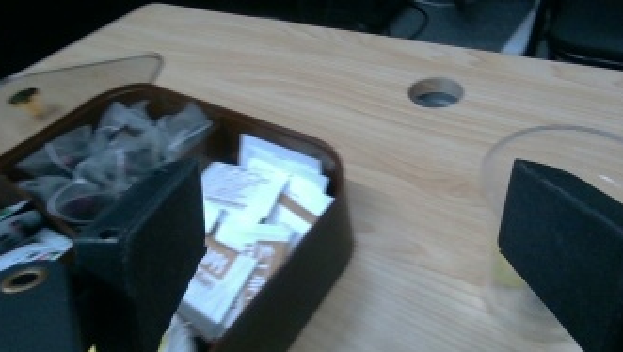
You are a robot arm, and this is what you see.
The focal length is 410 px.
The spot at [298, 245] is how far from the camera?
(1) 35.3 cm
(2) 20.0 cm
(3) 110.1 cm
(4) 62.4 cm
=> (2)
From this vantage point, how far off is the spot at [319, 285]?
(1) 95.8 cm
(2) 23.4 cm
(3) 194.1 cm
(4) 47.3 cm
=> (2)
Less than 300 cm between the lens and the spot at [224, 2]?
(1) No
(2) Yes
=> (2)
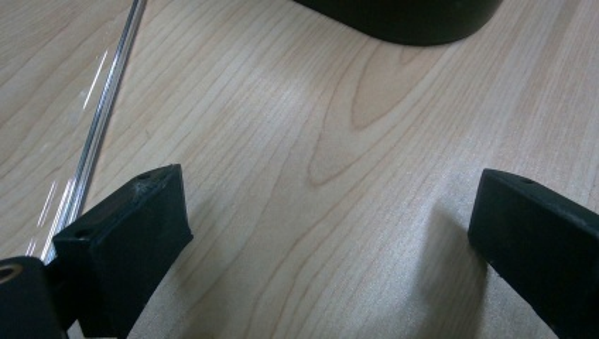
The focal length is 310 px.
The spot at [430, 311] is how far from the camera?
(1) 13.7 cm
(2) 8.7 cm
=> (2)
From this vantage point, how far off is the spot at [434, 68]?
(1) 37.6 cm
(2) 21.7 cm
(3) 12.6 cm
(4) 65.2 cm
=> (3)
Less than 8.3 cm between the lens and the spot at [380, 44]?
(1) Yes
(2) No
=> (2)
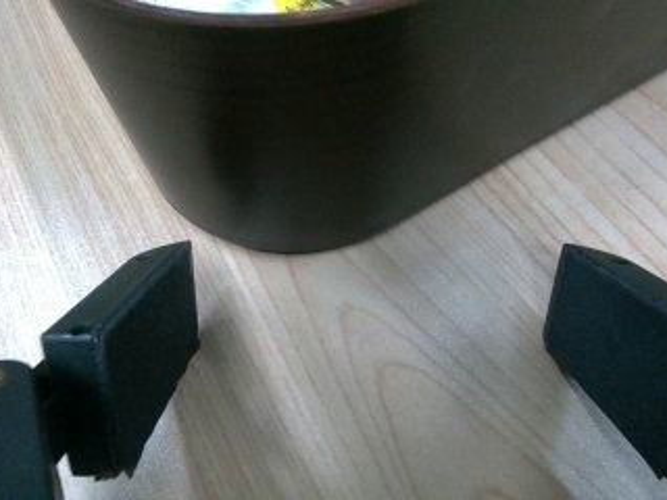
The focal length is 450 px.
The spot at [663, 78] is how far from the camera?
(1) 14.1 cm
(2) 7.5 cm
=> (1)
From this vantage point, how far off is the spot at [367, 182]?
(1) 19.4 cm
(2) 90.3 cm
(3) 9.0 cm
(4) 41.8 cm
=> (3)
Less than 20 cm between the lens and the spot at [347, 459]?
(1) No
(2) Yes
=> (2)
